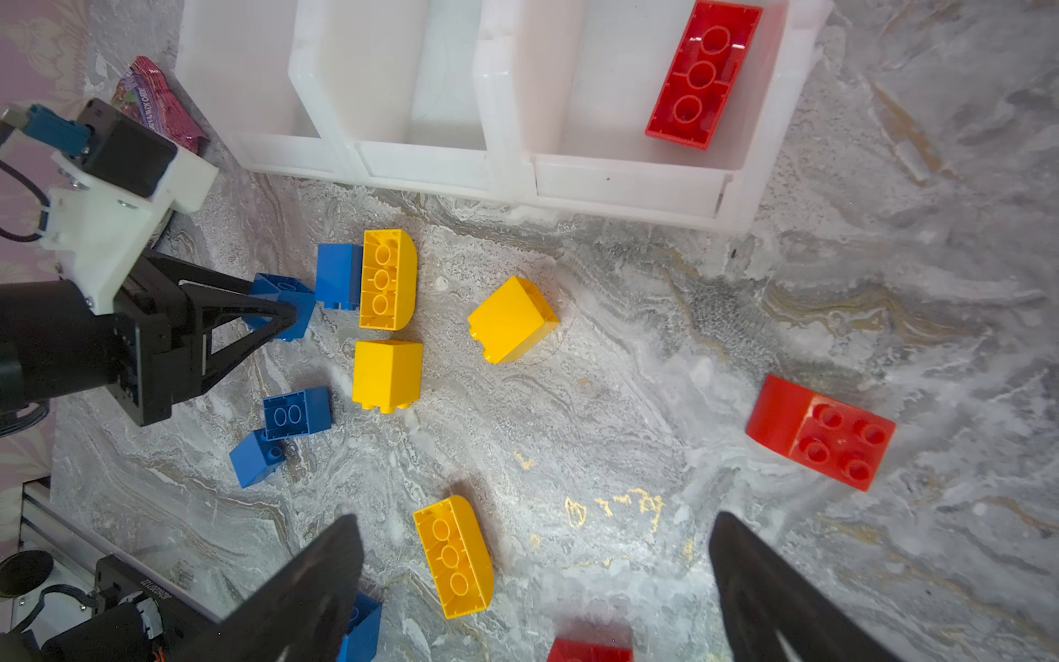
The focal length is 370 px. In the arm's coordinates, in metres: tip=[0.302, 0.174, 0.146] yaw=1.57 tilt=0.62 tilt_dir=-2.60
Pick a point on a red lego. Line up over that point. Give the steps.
Red lego: at (829, 435)
Going straight down, the gripper lands at: (610, 430)
Error right in the image ≈ 0.102 m
Error up in the image ≈ 0.009 m
Image right, in the arm's axes = (cos(yaw), sin(yaw)) = (cos(1.57), sin(1.57)) = (0.001, 1.000)
Image up, in the arm's axes = (-sin(yaw), cos(yaw)) = (-1.000, 0.001)
Move = error right * image right + error up * image up = 0.102 * (0.001, 1.000) + 0.009 * (-1.000, 0.001) = (-0.009, 0.102) m
Goal = tip + move = (0.302, 0.174) + (-0.009, 0.102) = (0.293, 0.276) m
Distance to move = sqrt((-0.009)^2 + 0.102^2) = 0.102 m
Lined up already (within 0.02 m)? 0.102 >= 0.02, so no
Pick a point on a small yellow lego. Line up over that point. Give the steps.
Small yellow lego: at (388, 362)
Going straight down, the gripper lands at: (610, 430)
Error right in the image ≈ -0.139 m
Error up in the image ≈ 0.036 m
Image right, in the arm's axes = (cos(yaw), sin(yaw)) = (cos(1.57), sin(1.57)) = (0.001, 1.000)
Image up, in the arm's axes = (-sin(yaw), cos(yaw)) = (-1.000, 0.001)
Move = error right * image right + error up * image up = -0.139 * (0.001, 1.000) + 0.036 * (-1.000, 0.001) = (-0.036, -0.139) m
Goal = tip + move = (0.302, 0.174) + (-0.036, -0.139) = (0.266, 0.035) m
Distance to move = sqrt((-0.036)^2 + (-0.139)^2) = 0.144 m
Lined up already (within 0.02 m)? 0.144 >= 0.02, so no
